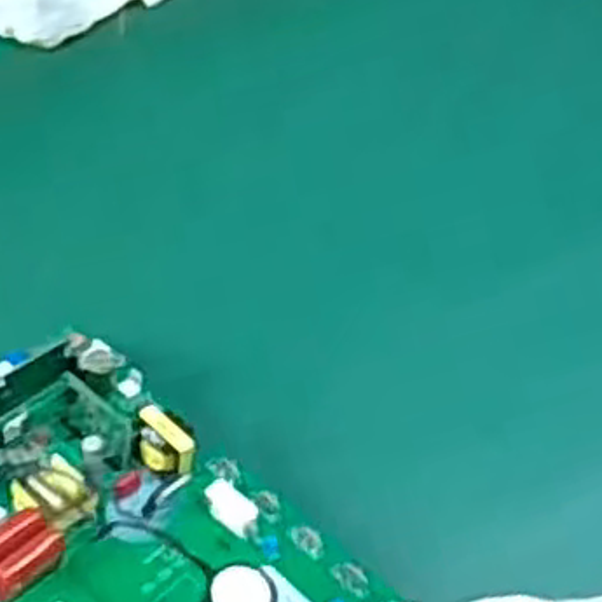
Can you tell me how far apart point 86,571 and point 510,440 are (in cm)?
20.5

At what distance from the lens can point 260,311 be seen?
57.2 centimetres

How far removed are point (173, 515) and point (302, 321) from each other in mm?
139

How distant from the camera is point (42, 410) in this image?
0.480 meters

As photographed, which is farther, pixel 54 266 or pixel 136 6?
pixel 136 6

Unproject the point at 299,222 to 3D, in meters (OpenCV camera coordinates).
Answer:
(-0.001, -0.040, 0.579)

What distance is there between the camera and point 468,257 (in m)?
0.558

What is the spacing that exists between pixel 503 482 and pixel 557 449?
0.029m

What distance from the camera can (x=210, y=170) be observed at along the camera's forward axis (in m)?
0.590

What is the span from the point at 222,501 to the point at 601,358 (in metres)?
0.189

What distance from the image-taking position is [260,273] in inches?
22.68

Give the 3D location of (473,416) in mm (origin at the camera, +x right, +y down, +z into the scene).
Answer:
(81, 54, 544)

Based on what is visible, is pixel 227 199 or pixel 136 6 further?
pixel 136 6

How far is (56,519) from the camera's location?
436 millimetres

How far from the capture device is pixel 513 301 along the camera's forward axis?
548 mm

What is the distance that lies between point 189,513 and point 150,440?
0.033m

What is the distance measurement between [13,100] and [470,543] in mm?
335

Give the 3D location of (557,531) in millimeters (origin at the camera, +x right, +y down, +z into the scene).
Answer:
(115, 102, 522)

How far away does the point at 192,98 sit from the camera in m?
0.604

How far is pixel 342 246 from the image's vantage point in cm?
57.4
